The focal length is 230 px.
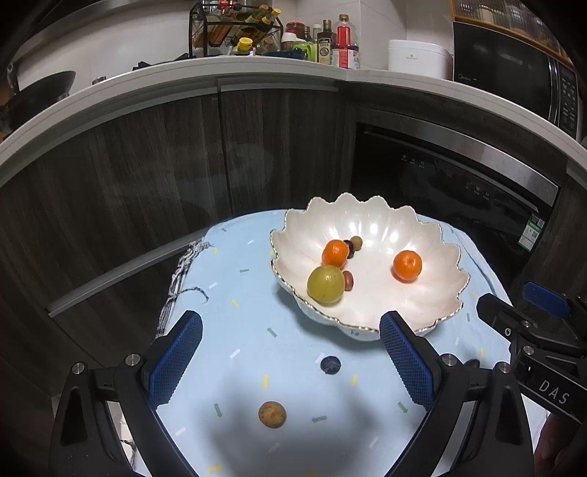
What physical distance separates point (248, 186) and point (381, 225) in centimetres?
32.8

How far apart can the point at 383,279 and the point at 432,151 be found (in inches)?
14.91

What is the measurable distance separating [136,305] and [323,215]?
1.677 ft

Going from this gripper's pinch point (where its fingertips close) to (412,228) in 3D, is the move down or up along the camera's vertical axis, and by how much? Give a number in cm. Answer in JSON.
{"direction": "up", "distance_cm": 7.3}

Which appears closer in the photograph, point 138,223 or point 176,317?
point 176,317

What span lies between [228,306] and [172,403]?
15.0cm

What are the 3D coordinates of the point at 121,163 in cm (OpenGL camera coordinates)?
(-31.9, 16.3, -31.5)

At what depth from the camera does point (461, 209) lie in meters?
0.438

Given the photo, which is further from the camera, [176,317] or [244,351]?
[176,317]

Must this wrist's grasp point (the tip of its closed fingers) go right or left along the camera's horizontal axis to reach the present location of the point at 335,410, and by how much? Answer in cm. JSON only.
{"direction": "right", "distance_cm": 4.6}

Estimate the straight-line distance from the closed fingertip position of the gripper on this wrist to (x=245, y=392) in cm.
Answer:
14.2

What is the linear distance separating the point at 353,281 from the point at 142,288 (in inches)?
19.30

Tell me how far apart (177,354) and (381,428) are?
0.213 m

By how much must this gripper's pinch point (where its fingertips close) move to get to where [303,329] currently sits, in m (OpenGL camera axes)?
(0.016, -0.062, -0.134)

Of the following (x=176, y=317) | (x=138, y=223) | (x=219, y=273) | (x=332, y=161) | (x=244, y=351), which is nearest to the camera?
(x=244, y=351)

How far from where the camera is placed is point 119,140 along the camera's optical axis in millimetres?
287

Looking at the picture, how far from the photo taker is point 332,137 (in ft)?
2.014

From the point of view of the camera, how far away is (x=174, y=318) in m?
0.259

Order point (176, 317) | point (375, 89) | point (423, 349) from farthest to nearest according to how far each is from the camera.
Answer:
point (375, 89) > point (176, 317) > point (423, 349)

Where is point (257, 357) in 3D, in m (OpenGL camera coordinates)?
(-0.038, -0.122, -0.232)

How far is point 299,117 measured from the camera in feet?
1.669

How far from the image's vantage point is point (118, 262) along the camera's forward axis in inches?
15.88

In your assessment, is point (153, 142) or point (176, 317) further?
point (153, 142)

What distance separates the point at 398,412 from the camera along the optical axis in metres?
0.171

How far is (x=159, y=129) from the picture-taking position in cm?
33.0

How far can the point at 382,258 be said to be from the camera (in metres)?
0.355

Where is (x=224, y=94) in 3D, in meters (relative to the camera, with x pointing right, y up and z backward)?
(-0.136, 0.319, -0.366)
